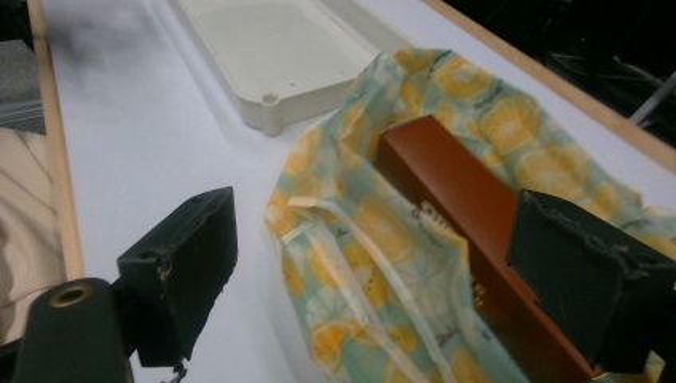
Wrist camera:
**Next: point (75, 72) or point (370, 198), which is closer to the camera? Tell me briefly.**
The closer one is point (370, 198).

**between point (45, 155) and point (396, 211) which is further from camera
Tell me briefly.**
It would be point (45, 155).

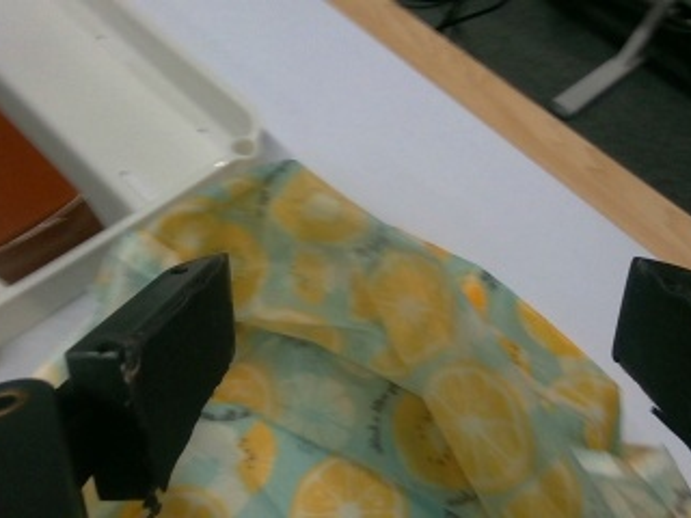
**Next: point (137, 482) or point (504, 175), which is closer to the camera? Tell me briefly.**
The closer one is point (137, 482).

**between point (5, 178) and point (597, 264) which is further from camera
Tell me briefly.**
It would be point (597, 264).

